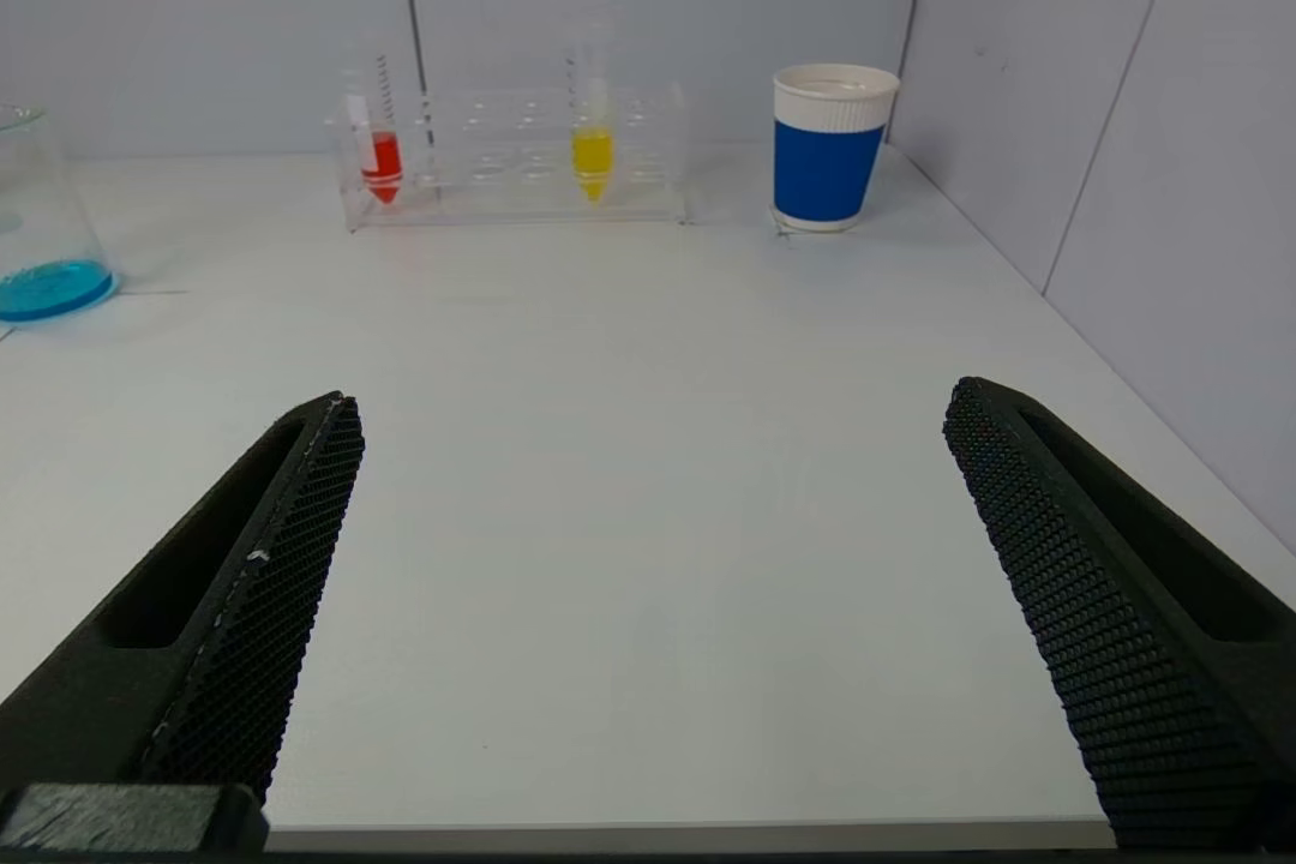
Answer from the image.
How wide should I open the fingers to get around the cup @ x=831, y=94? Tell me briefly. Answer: Just about 6.4 centimetres.
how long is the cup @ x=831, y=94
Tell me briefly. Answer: About 11.1 centimetres, I think.
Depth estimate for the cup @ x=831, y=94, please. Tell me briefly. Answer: Around 46.6 centimetres.
